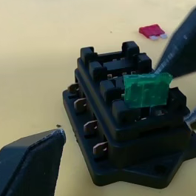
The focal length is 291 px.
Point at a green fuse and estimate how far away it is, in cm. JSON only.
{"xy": [148, 89], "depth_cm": 11.1}
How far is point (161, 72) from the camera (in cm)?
11.7
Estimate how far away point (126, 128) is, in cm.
11.2
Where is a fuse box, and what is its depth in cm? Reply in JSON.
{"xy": [129, 120], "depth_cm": 11.3}
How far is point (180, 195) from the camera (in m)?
0.121
